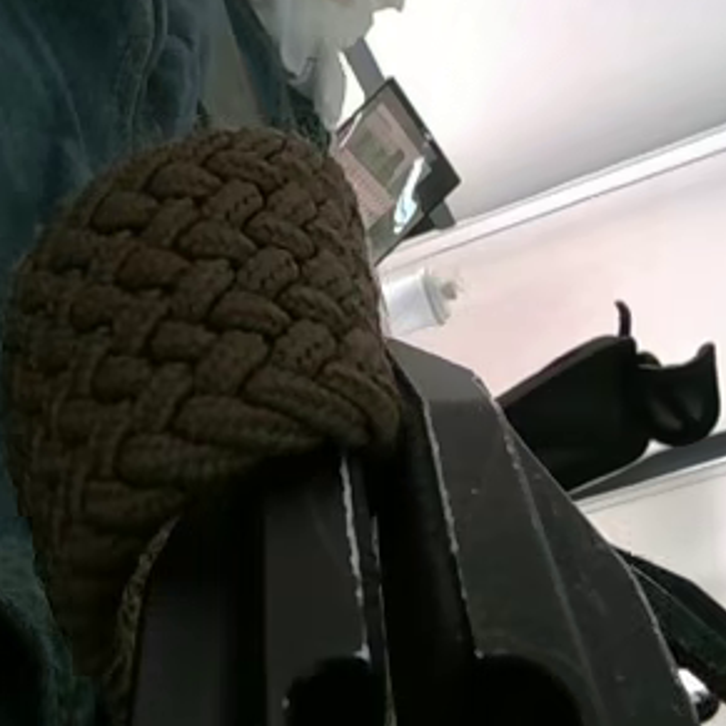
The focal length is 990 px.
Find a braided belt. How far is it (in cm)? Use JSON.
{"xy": [200, 345], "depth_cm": 7.4}
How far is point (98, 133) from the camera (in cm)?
28.8
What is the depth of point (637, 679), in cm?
6.1
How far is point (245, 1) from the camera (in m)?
0.562
